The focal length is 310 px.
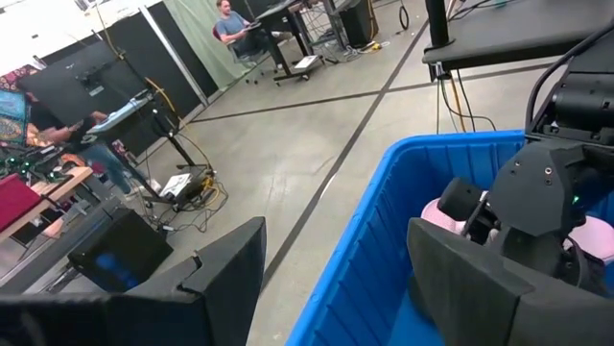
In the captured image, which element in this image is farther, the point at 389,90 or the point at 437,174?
the point at 389,90

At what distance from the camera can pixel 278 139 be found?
3236 mm

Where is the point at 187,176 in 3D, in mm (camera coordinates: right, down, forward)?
(-1217, 4, 3094)

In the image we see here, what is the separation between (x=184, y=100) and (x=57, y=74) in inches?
108.92

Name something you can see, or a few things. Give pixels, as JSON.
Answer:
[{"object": "table", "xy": [278, 11]}]

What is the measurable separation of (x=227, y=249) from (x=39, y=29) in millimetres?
5357

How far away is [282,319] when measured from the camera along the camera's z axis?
160.5 cm

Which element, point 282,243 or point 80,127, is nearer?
point 282,243

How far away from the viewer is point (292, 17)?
13.765ft

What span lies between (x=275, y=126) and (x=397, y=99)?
4.568 feet

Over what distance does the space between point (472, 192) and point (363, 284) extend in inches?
7.21

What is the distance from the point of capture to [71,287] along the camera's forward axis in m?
2.37

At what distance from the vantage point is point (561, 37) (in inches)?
26.85

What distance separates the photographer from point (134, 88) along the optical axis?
2.64m

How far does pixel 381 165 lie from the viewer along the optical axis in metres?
0.51

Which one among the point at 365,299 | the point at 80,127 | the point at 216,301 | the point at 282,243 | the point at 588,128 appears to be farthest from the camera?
the point at 80,127

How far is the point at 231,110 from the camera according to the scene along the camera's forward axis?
15.315 ft

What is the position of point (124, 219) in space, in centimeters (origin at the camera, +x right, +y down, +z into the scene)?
(-133.6, 31.4, 222.4)
